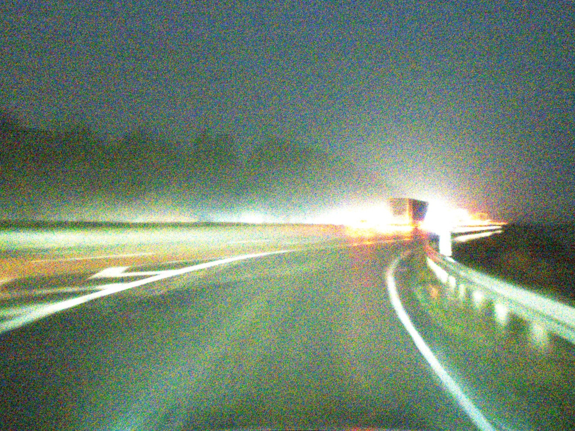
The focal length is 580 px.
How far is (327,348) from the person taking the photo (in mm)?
6774

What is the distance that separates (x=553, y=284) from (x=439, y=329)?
8366 millimetres

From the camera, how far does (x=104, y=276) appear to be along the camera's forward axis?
13.8m

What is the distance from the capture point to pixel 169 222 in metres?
41.9

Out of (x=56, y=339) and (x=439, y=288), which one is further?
(x=439, y=288)

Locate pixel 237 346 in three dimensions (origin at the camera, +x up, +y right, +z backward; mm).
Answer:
(-1439, -575, -6713)

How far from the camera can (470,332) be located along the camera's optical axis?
8.09 meters

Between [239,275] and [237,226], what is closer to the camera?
[239,275]

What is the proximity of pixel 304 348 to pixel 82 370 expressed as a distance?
8.07 feet

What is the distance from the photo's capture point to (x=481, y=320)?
8.45 metres

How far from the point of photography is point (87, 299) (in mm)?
9663

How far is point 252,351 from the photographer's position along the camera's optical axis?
6480 mm

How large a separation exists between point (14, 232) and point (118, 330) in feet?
77.2

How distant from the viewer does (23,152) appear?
65612 millimetres

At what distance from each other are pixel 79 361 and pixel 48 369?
0.39m

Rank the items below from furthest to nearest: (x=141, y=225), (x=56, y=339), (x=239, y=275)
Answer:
(x=141, y=225), (x=239, y=275), (x=56, y=339)

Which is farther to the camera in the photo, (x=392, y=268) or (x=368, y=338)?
(x=392, y=268)

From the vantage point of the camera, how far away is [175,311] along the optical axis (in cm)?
901

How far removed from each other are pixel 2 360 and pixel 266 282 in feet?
26.2

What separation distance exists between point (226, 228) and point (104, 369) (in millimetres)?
40345

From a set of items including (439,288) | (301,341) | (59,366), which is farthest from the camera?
(439,288)

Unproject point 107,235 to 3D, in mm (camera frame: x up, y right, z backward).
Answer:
(-1095, -10340, -33478)

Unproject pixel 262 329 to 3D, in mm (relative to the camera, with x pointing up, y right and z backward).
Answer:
(-1420, -329, -7592)
